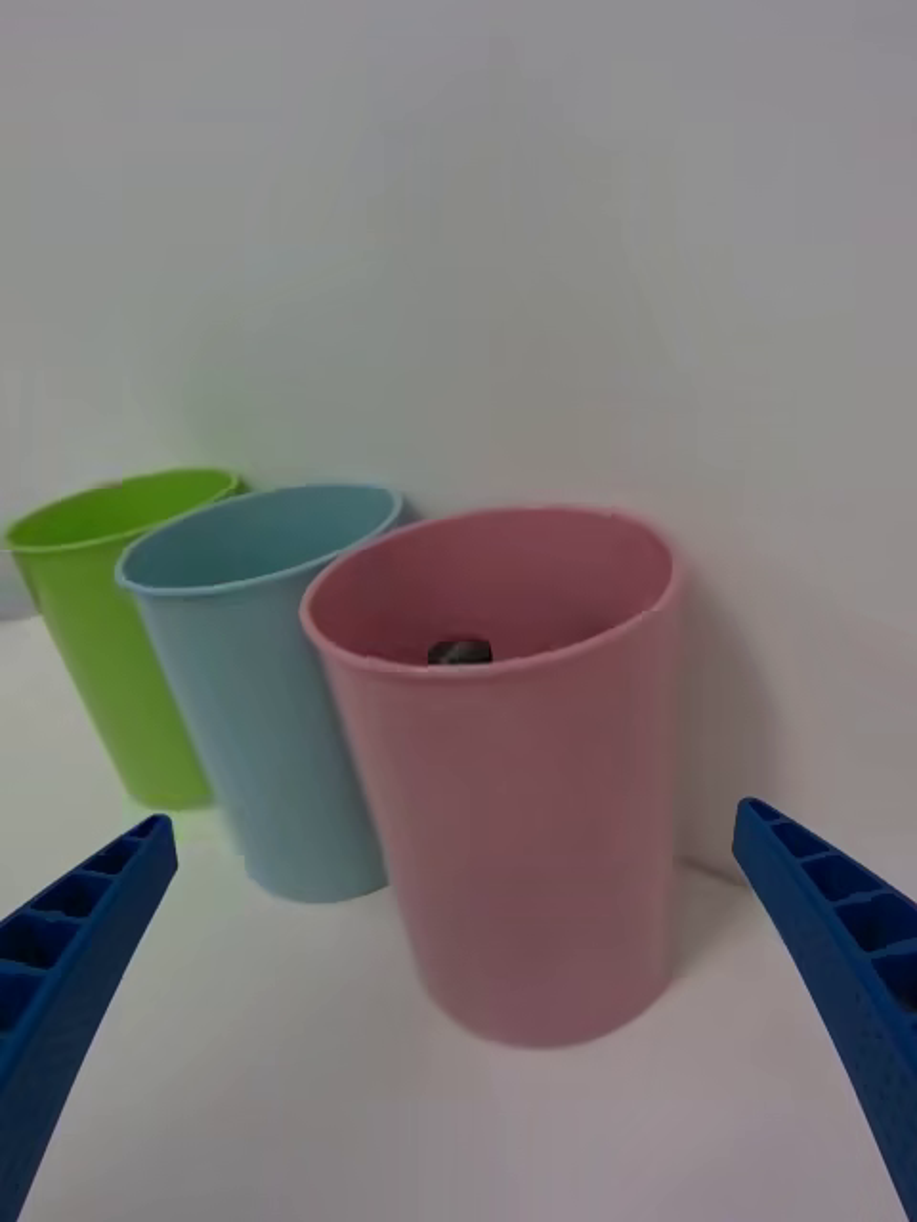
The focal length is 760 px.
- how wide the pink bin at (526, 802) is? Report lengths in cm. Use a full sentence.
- Edge to edge, the pink bin at (526, 802) spans 13.8 cm.
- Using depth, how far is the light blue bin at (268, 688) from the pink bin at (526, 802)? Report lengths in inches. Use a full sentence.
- The direct distance between the light blue bin at (268, 688) and the pink bin at (526, 802) works out to 6.3 in.
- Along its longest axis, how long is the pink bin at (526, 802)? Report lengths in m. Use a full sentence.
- In the real world, the longest dimension of the pink bin at (526, 802) is about 0.263 m.
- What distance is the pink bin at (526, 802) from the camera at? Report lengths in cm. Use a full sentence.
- The estimated depth of the pink bin at (526, 802) from the camera is 29.0 cm.
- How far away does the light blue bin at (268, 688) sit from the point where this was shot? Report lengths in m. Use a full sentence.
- The light blue bin at (268, 688) has a depth from the camera of 0.385 m.
